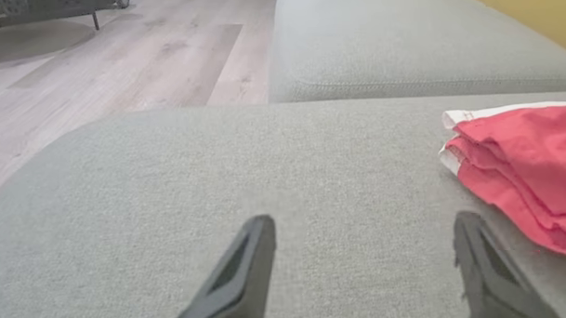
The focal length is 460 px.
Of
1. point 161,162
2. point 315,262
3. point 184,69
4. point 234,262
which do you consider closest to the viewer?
point 234,262

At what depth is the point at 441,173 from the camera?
35.2cm

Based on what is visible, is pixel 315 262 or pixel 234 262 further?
pixel 315 262

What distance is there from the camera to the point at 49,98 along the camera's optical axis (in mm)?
1694

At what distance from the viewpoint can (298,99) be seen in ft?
2.39

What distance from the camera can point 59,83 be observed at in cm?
182.9

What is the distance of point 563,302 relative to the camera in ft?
0.77

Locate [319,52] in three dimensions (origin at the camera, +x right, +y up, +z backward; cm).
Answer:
(6.4, 18.0, -78.4)

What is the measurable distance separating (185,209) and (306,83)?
416mm

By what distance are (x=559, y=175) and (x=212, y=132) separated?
0.33 meters

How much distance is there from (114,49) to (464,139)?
6.944 feet

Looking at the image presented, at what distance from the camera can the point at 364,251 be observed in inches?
11.27

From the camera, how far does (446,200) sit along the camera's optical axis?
0.32m

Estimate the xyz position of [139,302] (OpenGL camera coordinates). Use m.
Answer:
(-0.082, -0.084, -0.275)

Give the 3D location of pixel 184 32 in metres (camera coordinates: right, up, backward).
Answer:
(-0.481, 0.636, -2.444)

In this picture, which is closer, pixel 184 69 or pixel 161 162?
pixel 161 162

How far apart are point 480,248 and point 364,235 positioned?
217 mm

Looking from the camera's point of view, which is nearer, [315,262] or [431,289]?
[431,289]

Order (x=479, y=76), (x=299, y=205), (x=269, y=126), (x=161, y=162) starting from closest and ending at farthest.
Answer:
(x=299, y=205)
(x=161, y=162)
(x=269, y=126)
(x=479, y=76)

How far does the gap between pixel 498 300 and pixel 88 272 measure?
283 millimetres

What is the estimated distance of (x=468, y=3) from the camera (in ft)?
3.57

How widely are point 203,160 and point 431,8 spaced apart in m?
0.77

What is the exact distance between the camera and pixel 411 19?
0.89 meters
